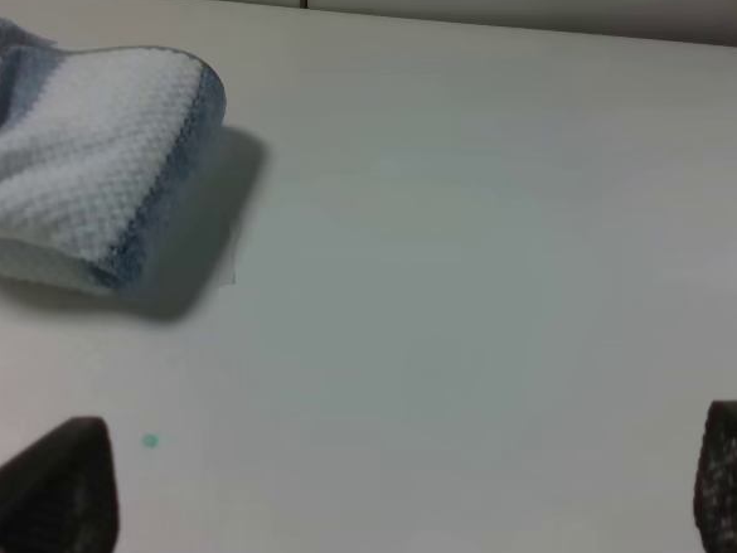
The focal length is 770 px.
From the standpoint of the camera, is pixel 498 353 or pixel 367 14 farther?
pixel 367 14

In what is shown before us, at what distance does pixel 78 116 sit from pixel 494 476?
1.016 ft

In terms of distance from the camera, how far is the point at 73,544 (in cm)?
11.0

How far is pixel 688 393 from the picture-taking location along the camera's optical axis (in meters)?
0.428

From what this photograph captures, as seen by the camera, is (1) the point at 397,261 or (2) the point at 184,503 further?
(1) the point at 397,261

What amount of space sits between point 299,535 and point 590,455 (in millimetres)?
155

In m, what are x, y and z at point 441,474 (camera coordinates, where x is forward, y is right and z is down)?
(0.395, 0.037, 0.101)

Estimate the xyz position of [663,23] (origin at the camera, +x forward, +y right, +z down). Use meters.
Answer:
(0.670, 0.257, -0.221)

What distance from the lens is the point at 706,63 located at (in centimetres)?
65.3

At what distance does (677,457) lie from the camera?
0.402 meters

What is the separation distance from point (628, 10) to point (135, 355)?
0.504m

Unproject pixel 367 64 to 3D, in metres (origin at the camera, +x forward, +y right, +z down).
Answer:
(0.625, -0.001, -0.173)

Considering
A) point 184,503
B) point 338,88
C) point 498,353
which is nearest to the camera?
point 184,503

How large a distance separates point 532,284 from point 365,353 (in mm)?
118

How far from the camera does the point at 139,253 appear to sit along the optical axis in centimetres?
44.1

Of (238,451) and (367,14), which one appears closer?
(238,451)

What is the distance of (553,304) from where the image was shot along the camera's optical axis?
1.542 ft

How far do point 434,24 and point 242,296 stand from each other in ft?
1.102

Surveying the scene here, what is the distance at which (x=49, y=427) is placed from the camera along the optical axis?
0.394 m

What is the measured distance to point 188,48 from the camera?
62.6 centimetres

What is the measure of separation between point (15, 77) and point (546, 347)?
1.200 ft

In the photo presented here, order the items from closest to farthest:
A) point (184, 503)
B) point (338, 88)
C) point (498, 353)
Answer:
point (184, 503) < point (498, 353) < point (338, 88)

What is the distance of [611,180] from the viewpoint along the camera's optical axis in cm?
54.9
